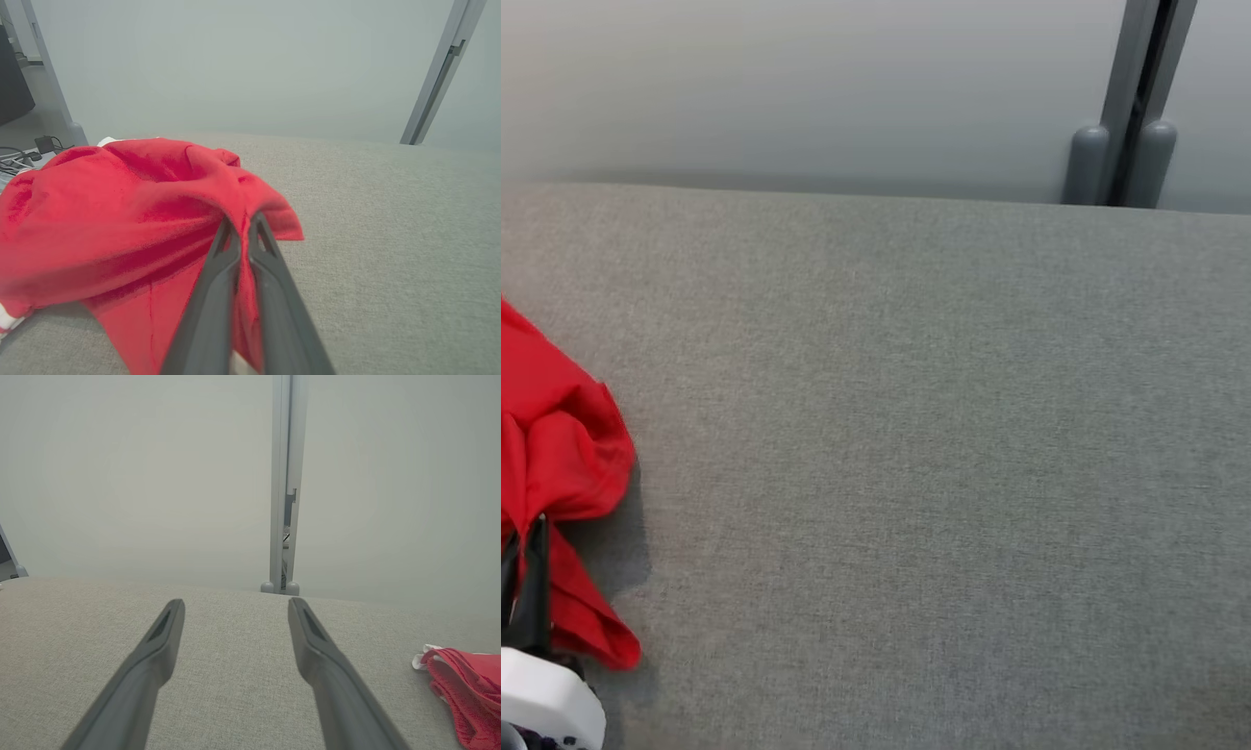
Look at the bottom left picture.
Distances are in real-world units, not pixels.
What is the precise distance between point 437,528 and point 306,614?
2.253ft

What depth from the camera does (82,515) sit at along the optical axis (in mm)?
791

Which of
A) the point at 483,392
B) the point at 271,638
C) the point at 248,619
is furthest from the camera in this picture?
the point at 483,392

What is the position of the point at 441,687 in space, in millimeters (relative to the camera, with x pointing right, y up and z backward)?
(187, -122, -252)

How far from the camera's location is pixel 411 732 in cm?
22.7

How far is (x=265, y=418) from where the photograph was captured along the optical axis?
606mm

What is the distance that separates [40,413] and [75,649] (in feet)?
2.380

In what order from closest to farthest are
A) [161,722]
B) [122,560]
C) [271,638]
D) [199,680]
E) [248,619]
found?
[161,722] < [199,680] < [271,638] < [248,619] < [122,560]

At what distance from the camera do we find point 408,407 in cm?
55.6

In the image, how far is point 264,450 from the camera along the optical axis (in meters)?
0.633

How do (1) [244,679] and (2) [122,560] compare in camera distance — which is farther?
(2) [122,560]

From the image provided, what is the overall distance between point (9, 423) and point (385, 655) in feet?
3.539

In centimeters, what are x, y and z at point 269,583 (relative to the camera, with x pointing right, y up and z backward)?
(5.6, -6.4, -77.3)

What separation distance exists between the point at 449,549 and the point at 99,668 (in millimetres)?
767

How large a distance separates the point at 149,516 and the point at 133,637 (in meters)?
0.499

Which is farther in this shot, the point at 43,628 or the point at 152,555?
the point at 152,555

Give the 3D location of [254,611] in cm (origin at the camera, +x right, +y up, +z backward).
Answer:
(0.5, -7.9, -40.7)

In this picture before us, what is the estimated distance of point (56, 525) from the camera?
826 millimetres

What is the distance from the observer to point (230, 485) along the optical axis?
67.9 centimetres

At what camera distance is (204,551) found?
0.769 m

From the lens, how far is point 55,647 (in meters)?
0.317

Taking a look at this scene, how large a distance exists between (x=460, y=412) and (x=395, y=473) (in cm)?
15.0

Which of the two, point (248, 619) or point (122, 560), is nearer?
point (248, 619)
